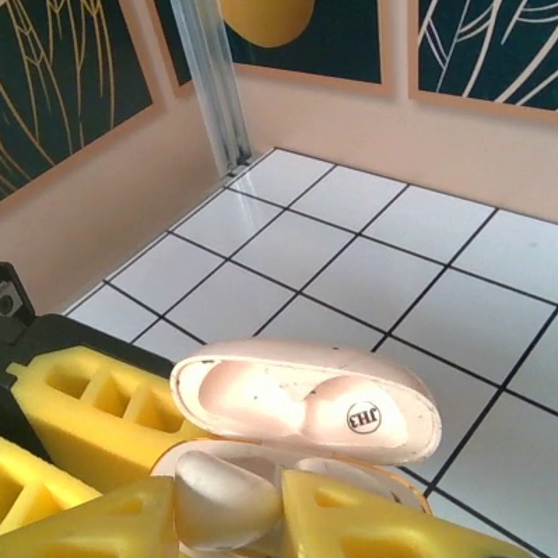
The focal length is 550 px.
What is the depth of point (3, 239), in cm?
61.6
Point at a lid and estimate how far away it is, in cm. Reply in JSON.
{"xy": [304, 396], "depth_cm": 10.6}
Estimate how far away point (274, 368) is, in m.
0.107
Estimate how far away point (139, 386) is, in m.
0.132
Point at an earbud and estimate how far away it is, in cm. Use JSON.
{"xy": [225, 505], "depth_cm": 8.7}
